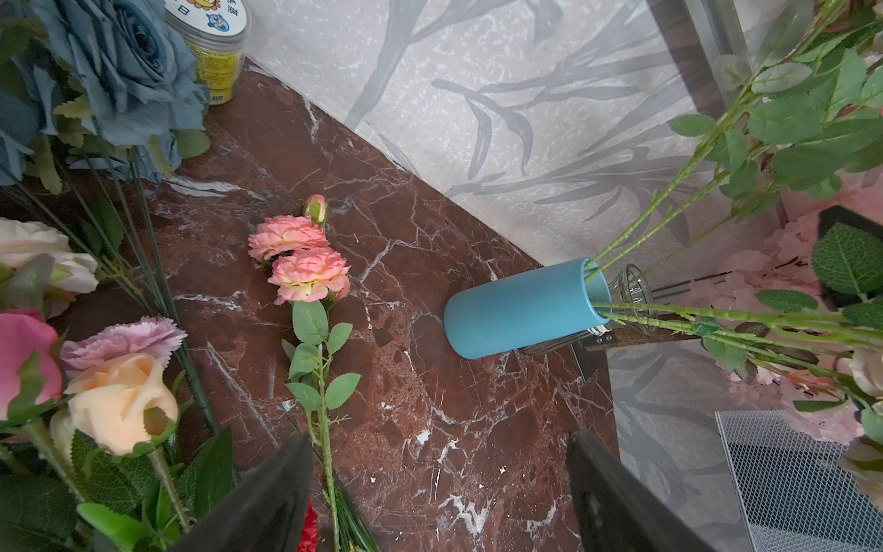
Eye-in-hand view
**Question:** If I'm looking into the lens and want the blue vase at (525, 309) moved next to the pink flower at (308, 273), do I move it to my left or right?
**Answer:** right

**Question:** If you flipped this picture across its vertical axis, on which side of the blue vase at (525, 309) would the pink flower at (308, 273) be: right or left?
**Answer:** right

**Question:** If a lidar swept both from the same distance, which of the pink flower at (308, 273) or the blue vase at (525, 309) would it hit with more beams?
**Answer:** the blue vase

